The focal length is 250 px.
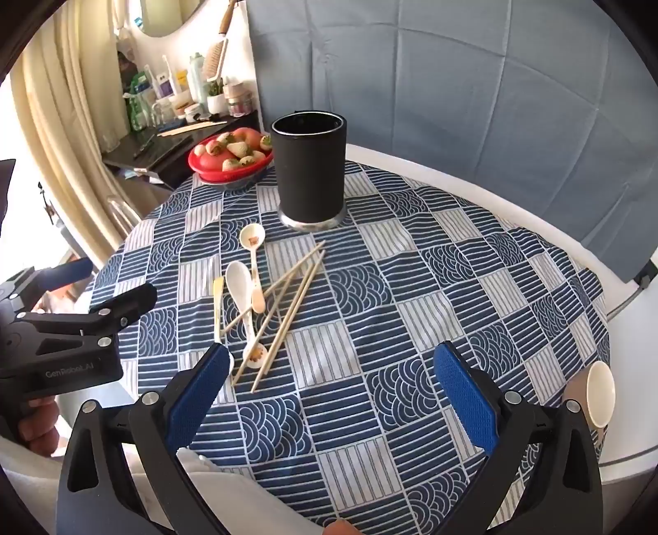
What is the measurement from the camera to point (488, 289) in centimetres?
32.8

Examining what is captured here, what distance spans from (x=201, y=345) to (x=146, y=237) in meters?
0.274

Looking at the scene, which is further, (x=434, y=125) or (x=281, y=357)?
(x=434, y=125)

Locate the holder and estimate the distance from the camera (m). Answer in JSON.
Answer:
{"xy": [310, 164], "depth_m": 0.307}

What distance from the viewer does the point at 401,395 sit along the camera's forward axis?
0.249 metres

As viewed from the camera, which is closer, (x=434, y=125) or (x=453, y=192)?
(x=434, y=125)

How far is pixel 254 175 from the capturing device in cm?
42.9

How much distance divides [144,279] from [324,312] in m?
0.306

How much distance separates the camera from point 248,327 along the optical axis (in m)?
0.294

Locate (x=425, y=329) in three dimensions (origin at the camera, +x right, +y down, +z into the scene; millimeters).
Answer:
(122, 70, 296)

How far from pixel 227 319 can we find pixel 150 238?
0.854 feet

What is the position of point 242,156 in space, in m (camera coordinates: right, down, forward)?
(-0.159, -0.216, 0.414)

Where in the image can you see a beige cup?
(596, 394)

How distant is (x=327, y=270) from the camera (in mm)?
351

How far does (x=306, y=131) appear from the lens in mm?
347

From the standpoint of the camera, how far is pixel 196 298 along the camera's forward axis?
1.060ft

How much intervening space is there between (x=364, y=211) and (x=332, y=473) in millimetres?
388

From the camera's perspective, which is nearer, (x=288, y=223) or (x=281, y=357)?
(x=281, y=357)

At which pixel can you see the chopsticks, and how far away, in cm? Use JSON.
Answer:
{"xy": [290, 314], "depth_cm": 30.7}

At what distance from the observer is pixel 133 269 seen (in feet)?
1.158
